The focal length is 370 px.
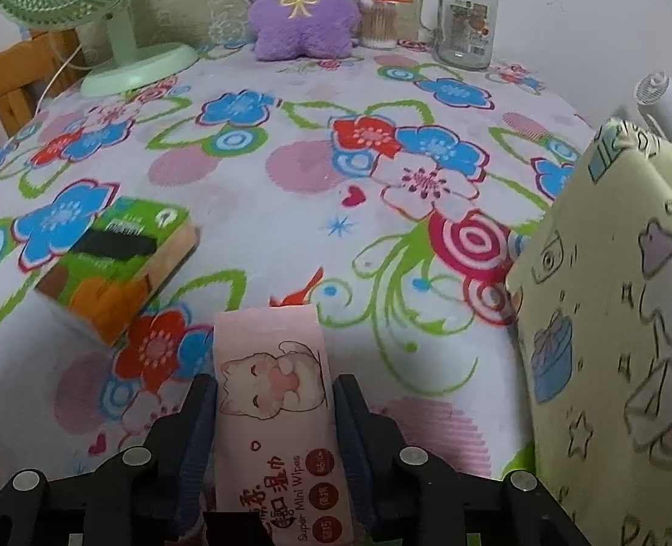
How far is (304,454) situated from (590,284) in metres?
0.10

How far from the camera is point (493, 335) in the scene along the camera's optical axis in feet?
0.51

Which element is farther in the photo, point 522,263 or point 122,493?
point 522,263

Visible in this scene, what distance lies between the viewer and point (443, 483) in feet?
0.23

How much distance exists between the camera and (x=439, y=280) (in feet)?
0.57

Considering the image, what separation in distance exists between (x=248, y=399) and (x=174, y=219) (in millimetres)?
95

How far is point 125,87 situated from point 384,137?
330 mm

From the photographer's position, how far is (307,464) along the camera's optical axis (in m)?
0.10

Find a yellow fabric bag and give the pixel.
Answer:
[642,361]

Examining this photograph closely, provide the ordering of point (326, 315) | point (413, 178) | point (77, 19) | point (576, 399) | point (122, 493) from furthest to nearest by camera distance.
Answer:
point (77, 19) → point (413, 178) → point (326, 315) → point (576, 399) → point (122, 493)

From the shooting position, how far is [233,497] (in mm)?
94

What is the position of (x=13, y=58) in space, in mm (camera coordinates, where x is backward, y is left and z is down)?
(-389, 538, -400)

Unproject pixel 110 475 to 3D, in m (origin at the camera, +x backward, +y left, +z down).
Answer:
(-0.060, 0.046, 0.043)

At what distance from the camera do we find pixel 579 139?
1.002 feet

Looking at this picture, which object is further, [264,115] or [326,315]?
[264,115]

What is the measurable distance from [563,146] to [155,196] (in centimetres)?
34.5

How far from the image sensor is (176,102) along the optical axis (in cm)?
32.3

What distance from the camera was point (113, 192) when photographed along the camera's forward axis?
220mm
